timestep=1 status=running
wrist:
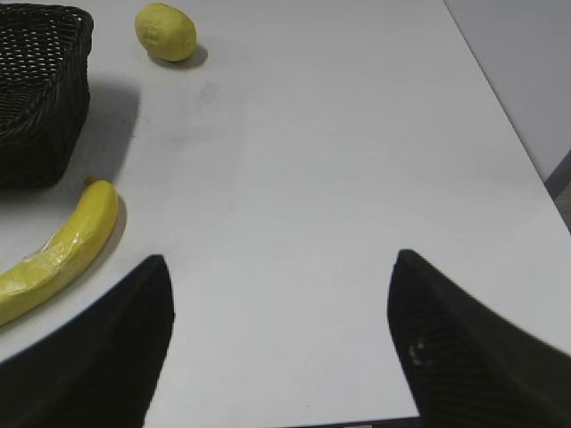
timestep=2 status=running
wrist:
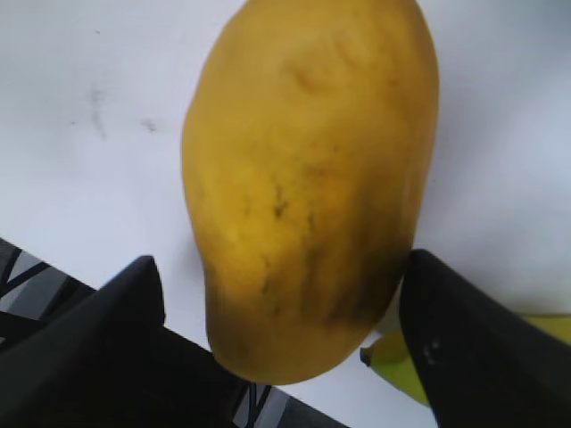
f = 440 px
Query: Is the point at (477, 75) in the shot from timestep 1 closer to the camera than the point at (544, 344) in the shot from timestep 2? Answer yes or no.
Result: No.
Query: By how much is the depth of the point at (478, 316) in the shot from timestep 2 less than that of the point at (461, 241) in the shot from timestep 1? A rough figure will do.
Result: 305 millimeters.
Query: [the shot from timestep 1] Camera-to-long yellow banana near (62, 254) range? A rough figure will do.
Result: 352 millimeters.
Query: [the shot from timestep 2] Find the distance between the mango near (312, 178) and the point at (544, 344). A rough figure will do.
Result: 51 millimeters.
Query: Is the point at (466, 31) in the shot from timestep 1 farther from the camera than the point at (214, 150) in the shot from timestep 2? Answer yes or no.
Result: Yes.
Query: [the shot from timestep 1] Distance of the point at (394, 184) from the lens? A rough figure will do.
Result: 427 millimeters.
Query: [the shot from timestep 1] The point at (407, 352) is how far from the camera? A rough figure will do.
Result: 108 millimeters.
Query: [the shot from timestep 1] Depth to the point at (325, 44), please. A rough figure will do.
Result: 565 millimeters.
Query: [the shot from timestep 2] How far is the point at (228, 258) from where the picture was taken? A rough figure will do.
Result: 100 millimeters.
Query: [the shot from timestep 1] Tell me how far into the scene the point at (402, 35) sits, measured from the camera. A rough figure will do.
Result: 575 millimeters.
